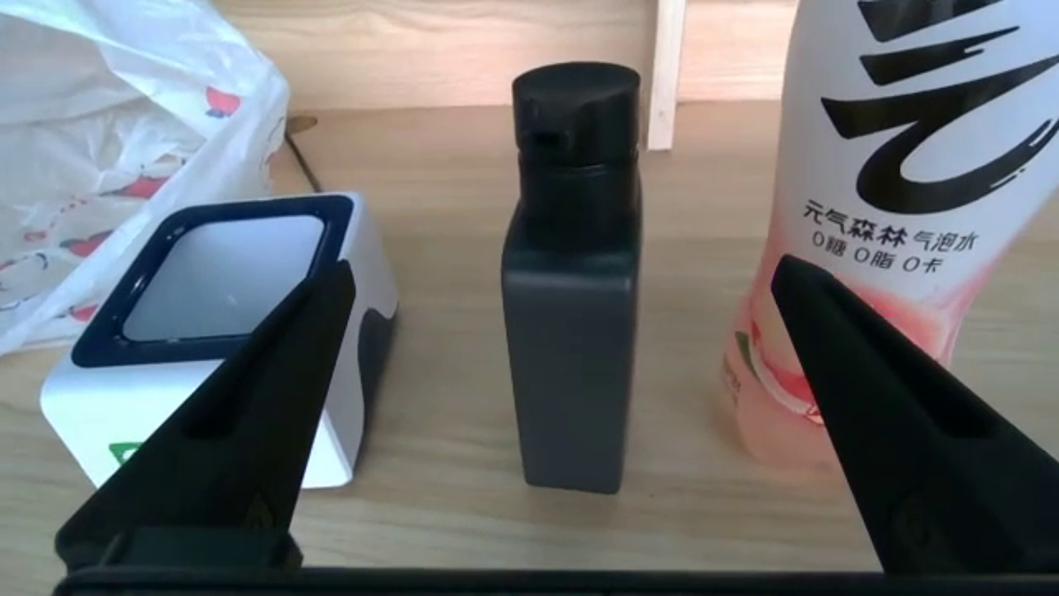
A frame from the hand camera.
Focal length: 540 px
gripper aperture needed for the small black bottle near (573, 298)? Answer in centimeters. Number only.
3.3
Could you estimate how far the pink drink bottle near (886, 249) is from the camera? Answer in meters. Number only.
0.128
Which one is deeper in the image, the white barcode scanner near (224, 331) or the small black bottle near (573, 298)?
white barcode scanner
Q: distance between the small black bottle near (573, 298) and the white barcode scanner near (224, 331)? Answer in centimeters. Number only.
13.4
